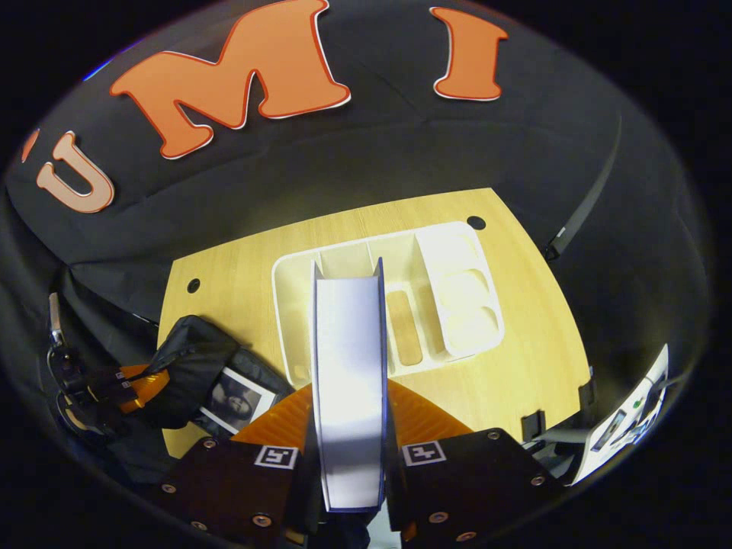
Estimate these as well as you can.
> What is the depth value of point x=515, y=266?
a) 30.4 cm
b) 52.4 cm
b)
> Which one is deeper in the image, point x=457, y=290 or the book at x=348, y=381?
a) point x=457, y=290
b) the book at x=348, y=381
a)
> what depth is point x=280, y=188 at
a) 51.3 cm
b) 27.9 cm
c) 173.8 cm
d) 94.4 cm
a)
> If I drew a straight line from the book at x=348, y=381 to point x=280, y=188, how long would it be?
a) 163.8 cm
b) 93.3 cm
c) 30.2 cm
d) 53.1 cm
d)
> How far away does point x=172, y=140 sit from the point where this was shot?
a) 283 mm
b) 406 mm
a)
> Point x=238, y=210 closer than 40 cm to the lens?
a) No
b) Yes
a)
